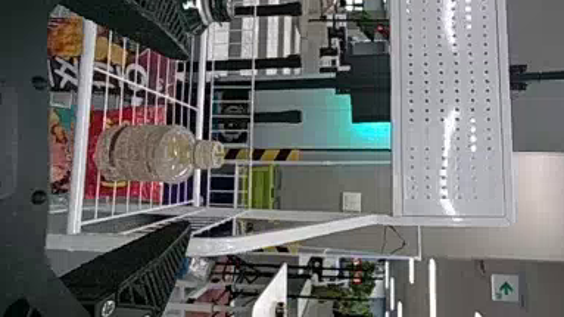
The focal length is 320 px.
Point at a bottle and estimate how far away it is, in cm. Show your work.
Position in the image: (143, 152)
Edge pixels: (94, 154), (223, 154)
Span in the image = 223 - 94 = 129 px
Physical span: about 12.9 cm
Distance from the camera = focal length * physical span / span in the image = 320 * 12.9 / 129 = 32.0 cm
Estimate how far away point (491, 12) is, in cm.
53.9
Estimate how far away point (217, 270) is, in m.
2.290
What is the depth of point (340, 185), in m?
2.188
